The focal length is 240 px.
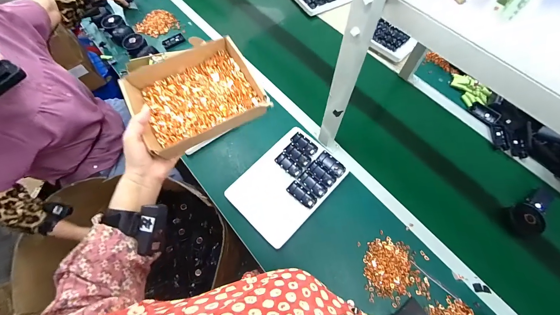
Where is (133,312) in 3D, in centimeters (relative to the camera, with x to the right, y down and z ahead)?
(-17.2, 18.2, 27.8)

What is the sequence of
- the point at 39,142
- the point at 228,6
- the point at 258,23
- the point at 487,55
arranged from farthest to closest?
the point at 228,6 > the point at 258,23 > the point at 39,142 > the point at 487,55

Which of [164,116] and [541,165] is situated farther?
[541,165]

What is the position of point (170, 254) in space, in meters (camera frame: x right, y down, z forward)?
(-0.551, 0.488, 1.191)

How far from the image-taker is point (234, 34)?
1.05 metres

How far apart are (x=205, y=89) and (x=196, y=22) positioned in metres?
0.82

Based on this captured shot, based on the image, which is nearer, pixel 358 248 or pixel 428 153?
pixel 358 248

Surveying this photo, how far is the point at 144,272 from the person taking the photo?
1.267 ft

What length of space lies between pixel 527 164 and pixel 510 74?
0.68 metres

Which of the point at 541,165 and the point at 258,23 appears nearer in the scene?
the point at 541,165

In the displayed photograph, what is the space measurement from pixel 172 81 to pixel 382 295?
75.0cm

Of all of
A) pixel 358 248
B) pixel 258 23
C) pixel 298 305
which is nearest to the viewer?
pixel 298 305

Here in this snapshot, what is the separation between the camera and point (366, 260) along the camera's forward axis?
688 mm

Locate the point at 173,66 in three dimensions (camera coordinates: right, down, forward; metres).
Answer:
(-0.210, -0.179, 0.467)

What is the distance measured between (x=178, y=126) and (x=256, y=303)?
312 millimetres

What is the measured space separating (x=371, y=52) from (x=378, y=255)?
766 mm

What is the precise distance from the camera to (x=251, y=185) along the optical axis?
0.74m

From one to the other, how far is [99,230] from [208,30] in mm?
981

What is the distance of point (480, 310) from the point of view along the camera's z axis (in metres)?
0.64

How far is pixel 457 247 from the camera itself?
0.88 m

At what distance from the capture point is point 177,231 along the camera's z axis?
123.2 centimetres

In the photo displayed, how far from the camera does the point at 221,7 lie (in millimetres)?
1187

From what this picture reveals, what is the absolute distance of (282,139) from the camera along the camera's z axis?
0.79 meters
